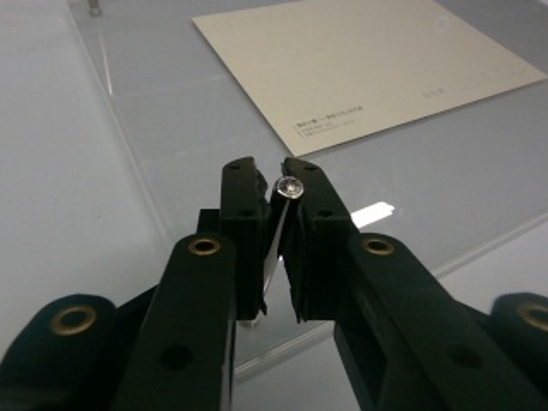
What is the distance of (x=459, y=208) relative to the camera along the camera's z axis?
0.173 metres

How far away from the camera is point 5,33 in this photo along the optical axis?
8.18 inches

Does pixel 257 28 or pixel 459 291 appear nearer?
pixel 459 291

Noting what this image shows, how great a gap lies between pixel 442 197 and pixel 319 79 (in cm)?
9.7

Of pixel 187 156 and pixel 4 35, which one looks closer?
pixel 187 156

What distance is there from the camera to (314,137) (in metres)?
0.187

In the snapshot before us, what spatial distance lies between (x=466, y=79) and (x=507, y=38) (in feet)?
0.256

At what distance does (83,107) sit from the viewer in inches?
7.05

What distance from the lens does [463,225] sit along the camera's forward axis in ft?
0.548

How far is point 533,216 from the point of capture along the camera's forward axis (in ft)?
0.577

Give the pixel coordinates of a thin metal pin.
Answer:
(286, 185)

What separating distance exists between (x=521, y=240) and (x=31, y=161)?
214 mm

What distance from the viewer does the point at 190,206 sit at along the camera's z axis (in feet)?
0.497

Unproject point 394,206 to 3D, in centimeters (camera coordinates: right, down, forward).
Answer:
(5.3, 0.0, 16.8)

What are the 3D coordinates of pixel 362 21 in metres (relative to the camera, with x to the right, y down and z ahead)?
(0.063, -0.132, 0.271)

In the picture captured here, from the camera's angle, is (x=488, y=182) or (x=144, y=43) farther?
(x=144, y=43)

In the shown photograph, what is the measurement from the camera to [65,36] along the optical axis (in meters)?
0.213

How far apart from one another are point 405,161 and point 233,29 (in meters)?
0.141
